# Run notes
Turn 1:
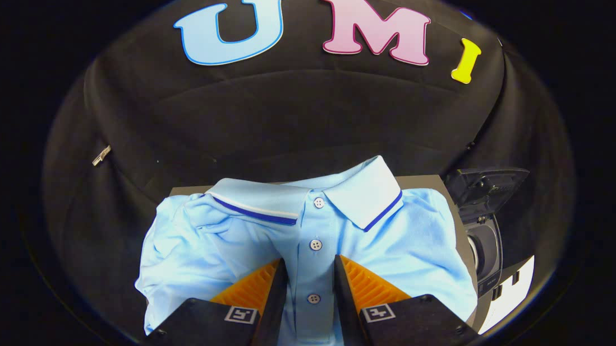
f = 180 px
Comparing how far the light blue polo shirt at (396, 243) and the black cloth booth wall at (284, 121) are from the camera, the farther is the black cloth booth wall.
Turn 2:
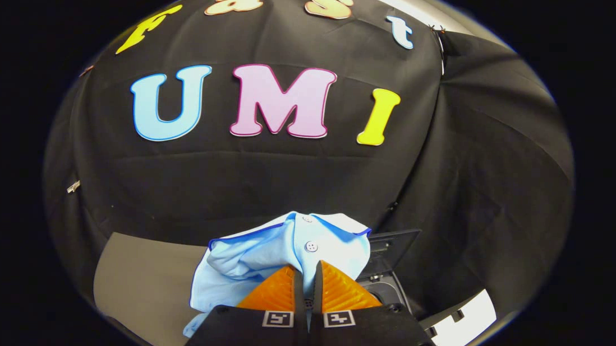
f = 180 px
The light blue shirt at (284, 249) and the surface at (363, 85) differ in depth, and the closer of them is the light blue shirt at (284, 249).
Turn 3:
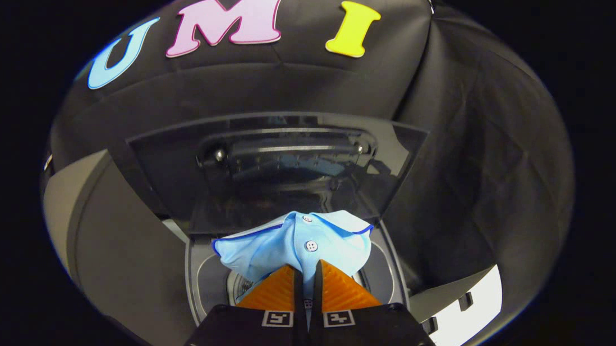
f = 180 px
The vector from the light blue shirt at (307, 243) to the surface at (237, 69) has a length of 59cm.
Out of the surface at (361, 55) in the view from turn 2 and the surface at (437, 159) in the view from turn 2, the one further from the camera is the surface at (437, 159) in the view from turn 2.
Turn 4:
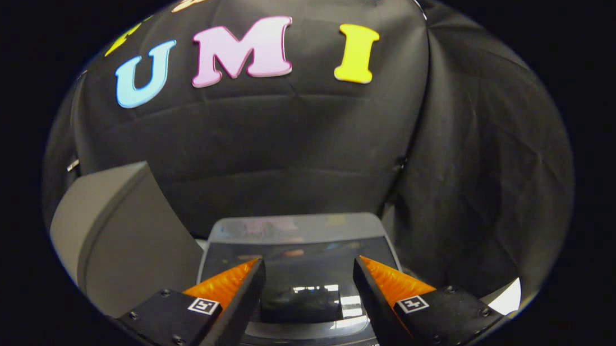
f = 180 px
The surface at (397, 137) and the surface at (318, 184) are 33cm apart.
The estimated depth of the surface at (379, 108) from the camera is 49cm.
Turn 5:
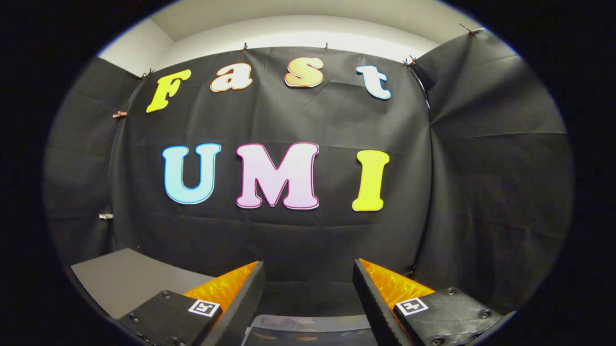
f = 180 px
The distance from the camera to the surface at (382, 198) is 49cm.
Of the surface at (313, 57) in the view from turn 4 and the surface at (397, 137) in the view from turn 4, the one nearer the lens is the surface at (313, 57) in the view from turn 4.
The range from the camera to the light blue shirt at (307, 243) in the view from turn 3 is 14cm.
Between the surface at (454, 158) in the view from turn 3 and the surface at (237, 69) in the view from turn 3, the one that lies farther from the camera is the surface at (454, 158) in the view from turn 3.
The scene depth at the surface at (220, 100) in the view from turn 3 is 51cm.
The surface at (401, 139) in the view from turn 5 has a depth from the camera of 51cm.
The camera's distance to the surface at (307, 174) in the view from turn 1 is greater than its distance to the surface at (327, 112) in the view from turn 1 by 22cm.
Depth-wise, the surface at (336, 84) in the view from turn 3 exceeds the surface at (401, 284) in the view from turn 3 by 34cm.
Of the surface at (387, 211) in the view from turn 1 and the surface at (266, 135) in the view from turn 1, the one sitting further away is the surface at (266, 135) in the view from turn 1.
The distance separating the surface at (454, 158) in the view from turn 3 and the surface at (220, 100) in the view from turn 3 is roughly 88cm.
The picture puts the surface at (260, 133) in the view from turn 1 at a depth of 62cm.
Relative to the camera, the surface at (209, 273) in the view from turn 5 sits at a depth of 44cm.
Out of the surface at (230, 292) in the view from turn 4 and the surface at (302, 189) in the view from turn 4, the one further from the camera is the surface at (302, 189) in the view from turn 4.
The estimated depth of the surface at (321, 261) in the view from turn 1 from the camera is 12cm.
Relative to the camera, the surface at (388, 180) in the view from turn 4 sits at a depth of 65cm.
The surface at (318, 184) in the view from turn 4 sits 62cm from the camera.
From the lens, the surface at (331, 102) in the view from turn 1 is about 56cm away.
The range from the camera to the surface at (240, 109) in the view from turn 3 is 56cm.
